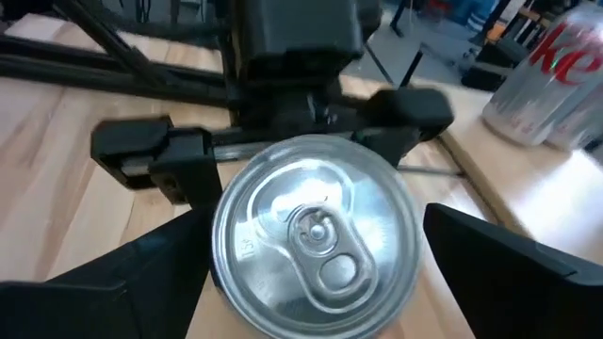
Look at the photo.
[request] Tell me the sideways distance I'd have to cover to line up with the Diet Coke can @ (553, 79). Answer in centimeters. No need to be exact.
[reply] right 21 cm
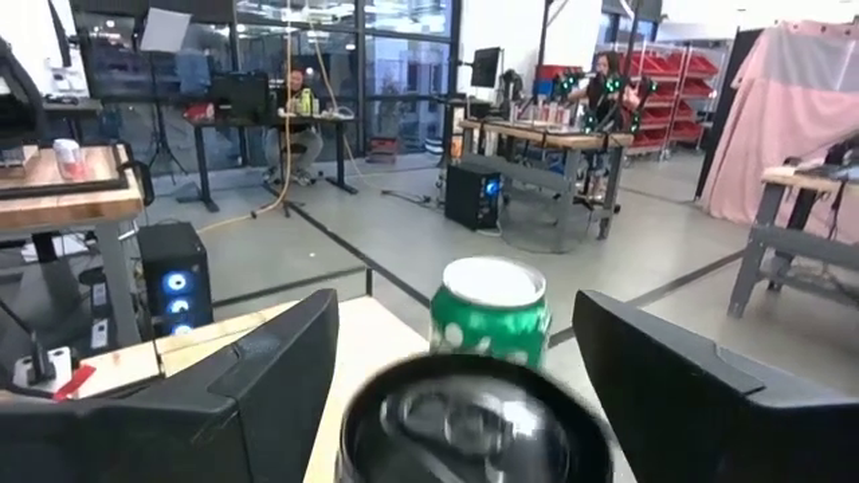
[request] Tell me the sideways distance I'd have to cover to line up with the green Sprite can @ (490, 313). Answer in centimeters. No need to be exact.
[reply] right 2 cm
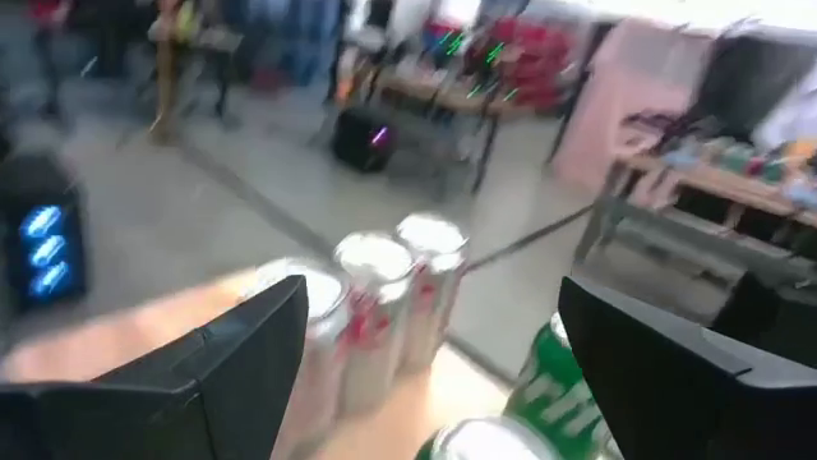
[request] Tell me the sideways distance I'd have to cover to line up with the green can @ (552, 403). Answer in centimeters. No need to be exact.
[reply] right 8 cm
